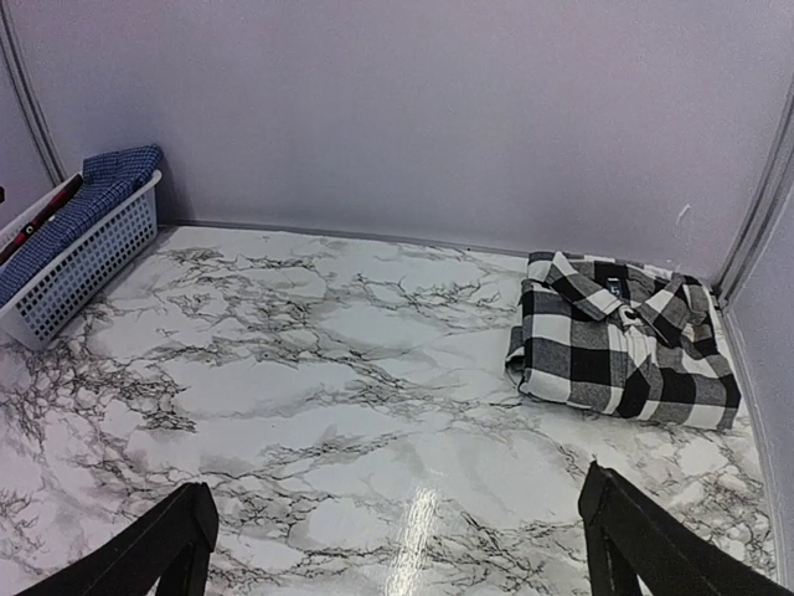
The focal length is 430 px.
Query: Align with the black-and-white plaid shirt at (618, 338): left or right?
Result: Right, no doubt.
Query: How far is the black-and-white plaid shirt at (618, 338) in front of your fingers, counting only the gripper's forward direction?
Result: Around 23.6 cm forward.
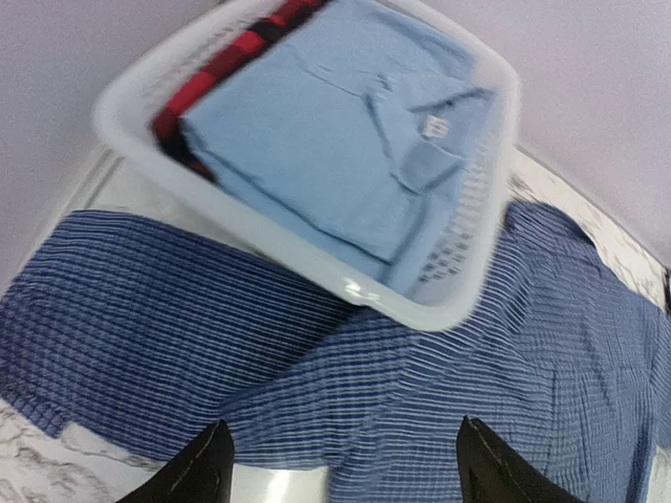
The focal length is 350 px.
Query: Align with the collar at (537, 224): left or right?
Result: Right, no doubt.
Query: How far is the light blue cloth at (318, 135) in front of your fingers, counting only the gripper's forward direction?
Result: Around 22.9 cm forward.
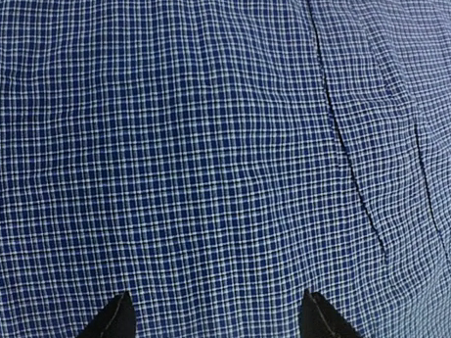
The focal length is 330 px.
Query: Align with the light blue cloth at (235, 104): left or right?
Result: Right, no doubt.
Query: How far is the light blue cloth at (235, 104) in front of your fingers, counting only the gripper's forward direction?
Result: Around 12.7 cm forward.
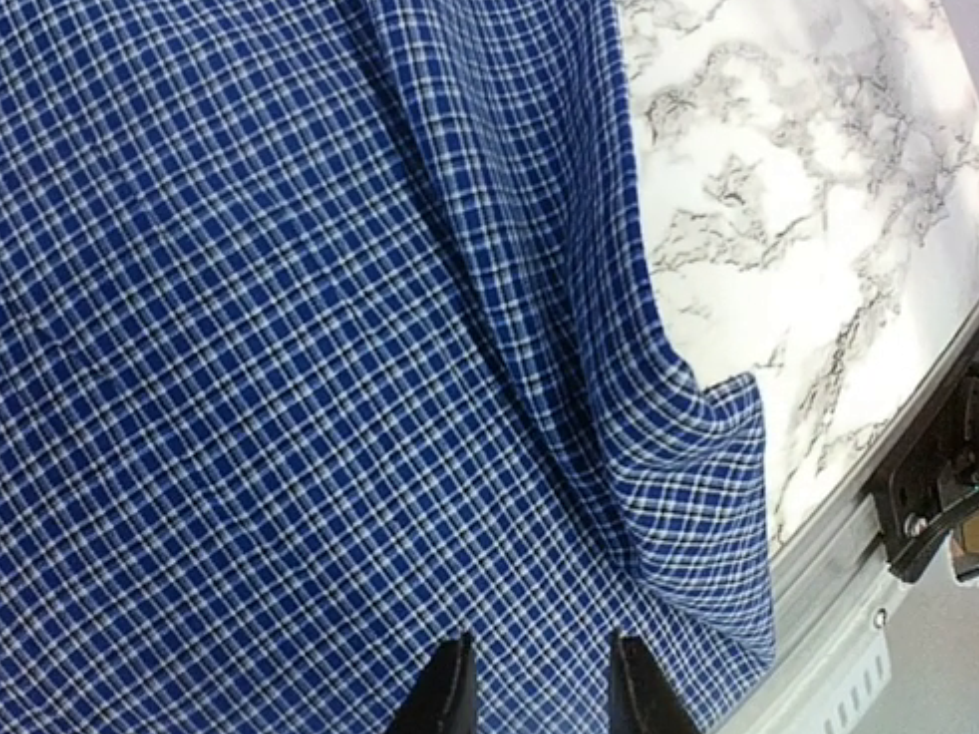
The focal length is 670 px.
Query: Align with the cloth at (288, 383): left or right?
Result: Left, no doubt.
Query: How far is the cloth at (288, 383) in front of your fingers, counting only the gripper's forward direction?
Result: Around 6.6 cm forward.
